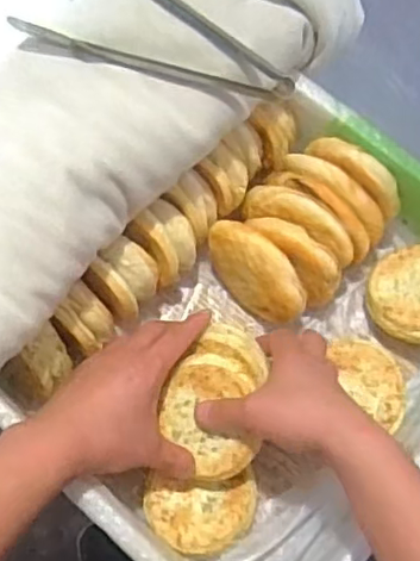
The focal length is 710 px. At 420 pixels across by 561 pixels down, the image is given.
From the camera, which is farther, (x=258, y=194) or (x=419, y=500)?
(x=258, y=194)

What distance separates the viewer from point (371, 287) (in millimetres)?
708

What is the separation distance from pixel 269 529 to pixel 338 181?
0.318 metres

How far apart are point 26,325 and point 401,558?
300mm

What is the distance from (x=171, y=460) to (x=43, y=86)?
32.0cm

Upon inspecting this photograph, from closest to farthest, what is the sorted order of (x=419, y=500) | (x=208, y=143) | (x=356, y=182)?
(x=419, y=500) → (x=208, y=143) → (x=356, y=182)

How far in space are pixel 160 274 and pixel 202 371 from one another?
0.110 m

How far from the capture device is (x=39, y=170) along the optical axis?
1.734 ft

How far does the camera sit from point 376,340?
0.733 metres

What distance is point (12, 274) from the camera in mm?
531

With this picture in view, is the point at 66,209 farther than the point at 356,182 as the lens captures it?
No

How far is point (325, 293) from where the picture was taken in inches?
26.81

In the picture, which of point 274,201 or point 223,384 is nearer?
point 223,384

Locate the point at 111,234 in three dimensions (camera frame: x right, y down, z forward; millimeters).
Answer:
(-84, -39, 597)

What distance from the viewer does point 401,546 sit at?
1.522ft

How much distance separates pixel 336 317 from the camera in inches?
28.88

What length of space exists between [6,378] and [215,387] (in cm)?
21.4

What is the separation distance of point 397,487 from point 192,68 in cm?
34.4

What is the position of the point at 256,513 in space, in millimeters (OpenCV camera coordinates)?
(40, 210, 676)

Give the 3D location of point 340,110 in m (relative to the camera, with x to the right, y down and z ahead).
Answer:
(0.119, -0.156, 0.657)

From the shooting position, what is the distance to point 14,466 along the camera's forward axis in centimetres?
48.6

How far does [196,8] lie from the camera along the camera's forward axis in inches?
22.41

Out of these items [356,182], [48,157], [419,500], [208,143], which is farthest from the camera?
[356,182]
